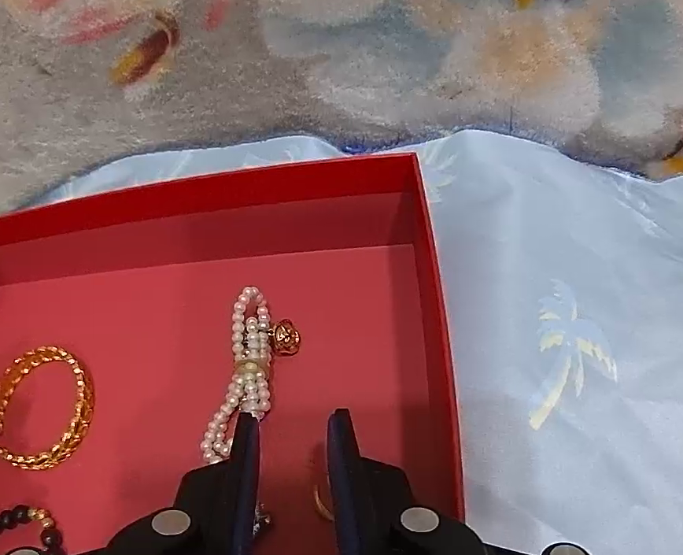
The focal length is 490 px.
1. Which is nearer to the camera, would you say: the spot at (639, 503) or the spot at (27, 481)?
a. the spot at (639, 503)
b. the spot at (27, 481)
a
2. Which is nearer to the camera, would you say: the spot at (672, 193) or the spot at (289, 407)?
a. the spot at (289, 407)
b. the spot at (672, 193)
a
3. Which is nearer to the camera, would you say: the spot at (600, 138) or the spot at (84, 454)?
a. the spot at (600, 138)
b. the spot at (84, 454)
b
